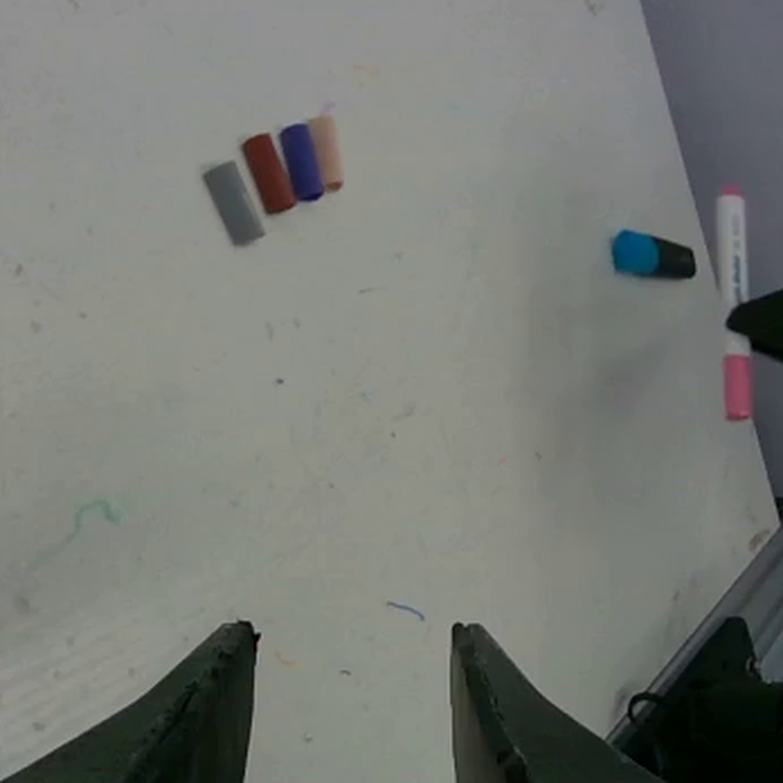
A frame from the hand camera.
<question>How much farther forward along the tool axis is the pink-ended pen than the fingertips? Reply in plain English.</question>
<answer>It's 9.3 inches.</answer>
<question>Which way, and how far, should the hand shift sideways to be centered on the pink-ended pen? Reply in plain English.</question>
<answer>Close to 6.5 inches right.</answer>
